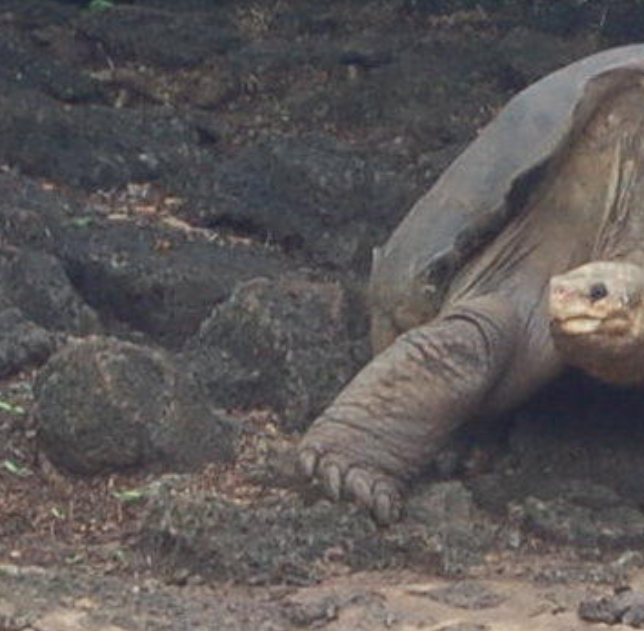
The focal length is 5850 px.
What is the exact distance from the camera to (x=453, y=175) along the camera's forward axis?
42.1 ft

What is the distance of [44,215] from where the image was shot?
15640 millimetres

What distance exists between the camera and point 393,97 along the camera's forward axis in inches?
747

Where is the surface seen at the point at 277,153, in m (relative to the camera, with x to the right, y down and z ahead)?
(-0.13, -0.49, 17.56)

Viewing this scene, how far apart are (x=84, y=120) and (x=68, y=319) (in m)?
3.51

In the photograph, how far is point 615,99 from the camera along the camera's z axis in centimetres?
1244

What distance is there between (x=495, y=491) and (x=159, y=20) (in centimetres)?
857

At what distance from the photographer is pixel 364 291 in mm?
14981

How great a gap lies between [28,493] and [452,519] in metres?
0.87

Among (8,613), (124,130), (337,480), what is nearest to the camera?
(8,613)

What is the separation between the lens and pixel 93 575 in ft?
33.9

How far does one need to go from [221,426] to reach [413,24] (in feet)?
28.4

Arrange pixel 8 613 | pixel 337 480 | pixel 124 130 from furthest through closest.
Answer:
1. pixel 124 130
2. pixel 337 480
3. pixel 8 613

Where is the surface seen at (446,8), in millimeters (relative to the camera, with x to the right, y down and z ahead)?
(450, -1110, 21120)

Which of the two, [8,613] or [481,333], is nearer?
[8,613]

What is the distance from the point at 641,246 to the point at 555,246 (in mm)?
379

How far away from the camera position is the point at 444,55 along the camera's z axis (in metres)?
19.5

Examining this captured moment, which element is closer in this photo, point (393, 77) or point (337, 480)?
point (337, 480)

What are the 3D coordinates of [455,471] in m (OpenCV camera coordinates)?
(0.28, 0.33, 12.27)

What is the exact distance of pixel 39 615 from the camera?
9.51 m

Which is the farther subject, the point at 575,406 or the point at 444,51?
the point at 444,51

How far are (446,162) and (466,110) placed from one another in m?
1.04

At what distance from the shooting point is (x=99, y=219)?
1651 centimetres
